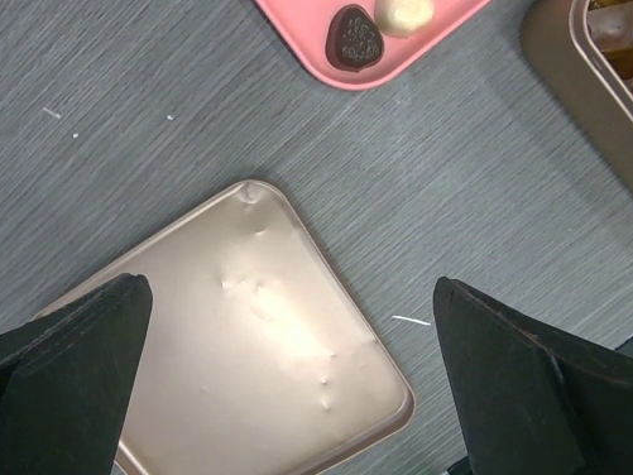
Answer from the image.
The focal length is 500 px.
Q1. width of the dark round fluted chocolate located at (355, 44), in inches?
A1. About 1.1 in across.

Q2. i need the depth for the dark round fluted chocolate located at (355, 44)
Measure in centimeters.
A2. Depth: 25.3 cm.

